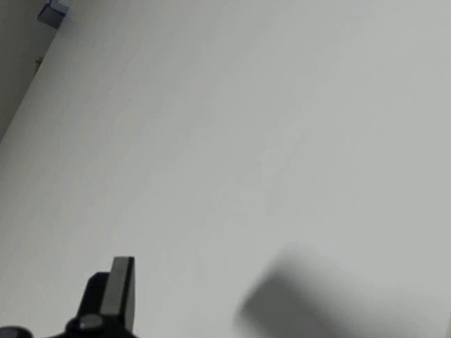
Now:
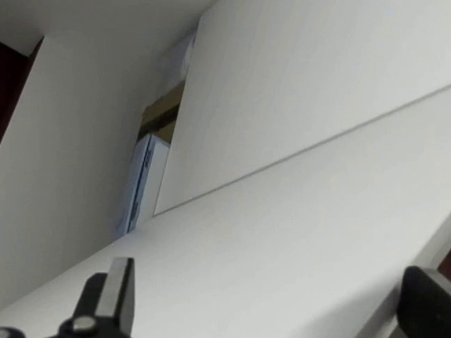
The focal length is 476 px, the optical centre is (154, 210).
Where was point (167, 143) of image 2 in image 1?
out of view
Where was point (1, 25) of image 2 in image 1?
out of view
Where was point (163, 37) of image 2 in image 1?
out of view
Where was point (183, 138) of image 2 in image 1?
out of view
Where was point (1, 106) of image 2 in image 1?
out of view
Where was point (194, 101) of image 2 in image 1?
out of view
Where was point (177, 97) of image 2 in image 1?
out of view
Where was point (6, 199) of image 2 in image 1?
out of view
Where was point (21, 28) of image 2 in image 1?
out of view
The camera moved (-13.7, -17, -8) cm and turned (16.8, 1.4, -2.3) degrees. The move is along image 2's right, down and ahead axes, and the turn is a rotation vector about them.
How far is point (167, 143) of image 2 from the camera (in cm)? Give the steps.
In image 1: out of view, so can't triangulate
Depth by eye: about 110.4 cm
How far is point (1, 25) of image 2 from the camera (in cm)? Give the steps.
In image 1: out of view, so can't triangulate
Depth by eye: about 148.8 cm
